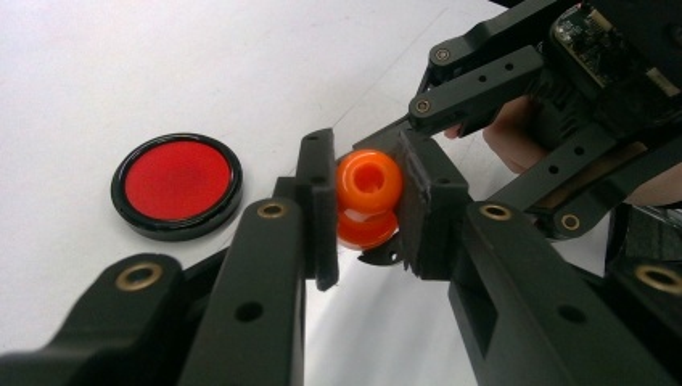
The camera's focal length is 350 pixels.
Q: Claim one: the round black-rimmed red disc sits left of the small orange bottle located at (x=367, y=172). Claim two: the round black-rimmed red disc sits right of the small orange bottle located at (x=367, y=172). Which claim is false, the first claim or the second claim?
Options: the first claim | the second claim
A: the second claim
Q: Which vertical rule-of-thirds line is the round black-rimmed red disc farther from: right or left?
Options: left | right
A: right
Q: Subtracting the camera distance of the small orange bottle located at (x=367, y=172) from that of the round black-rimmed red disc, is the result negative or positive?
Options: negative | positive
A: positive
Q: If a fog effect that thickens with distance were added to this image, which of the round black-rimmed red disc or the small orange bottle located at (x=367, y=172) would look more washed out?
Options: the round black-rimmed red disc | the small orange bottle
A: the round black-rimmed red disc
